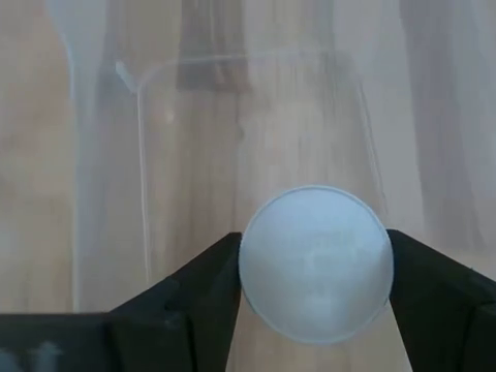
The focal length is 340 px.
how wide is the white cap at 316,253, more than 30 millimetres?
Yep.

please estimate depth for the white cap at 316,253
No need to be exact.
Approximately 9 centimetres.

